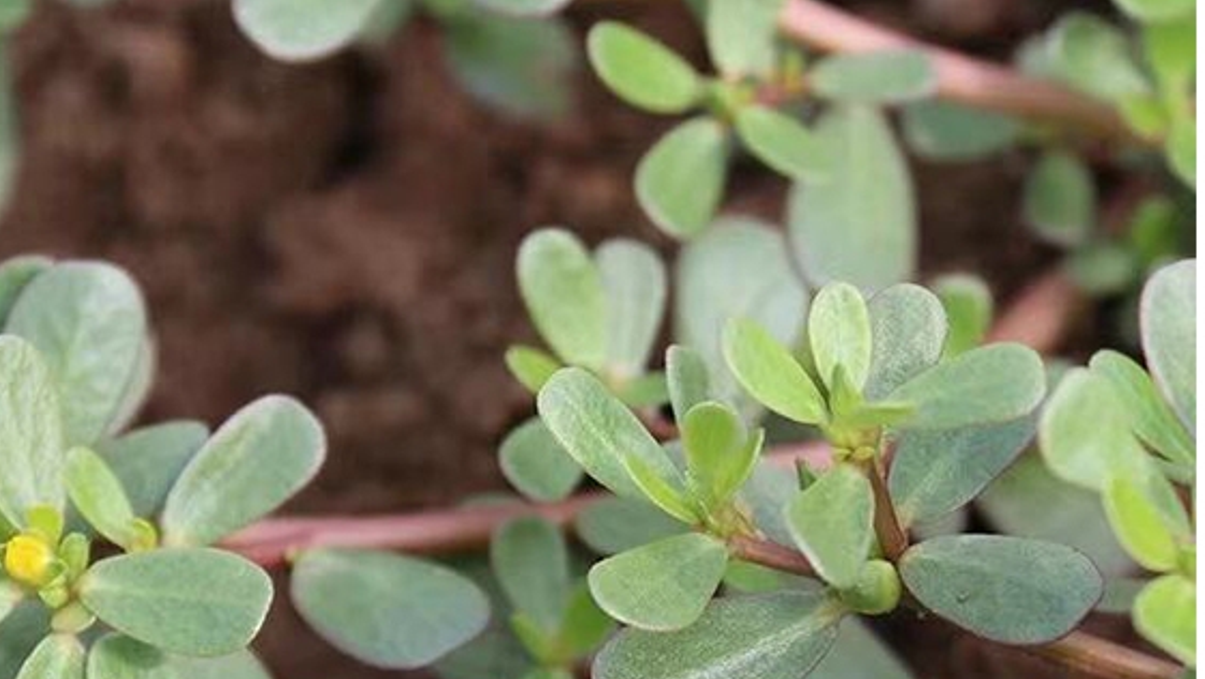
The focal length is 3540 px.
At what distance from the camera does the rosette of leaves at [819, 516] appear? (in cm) roughly 30.6 cm
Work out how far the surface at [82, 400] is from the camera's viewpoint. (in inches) roughly 13.7 in
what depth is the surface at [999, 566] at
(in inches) roughly 12.3 in
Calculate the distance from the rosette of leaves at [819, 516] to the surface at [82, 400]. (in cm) roughly 8.0 cm
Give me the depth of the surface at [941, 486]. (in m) roughly 0.320 m
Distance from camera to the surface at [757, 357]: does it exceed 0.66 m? no
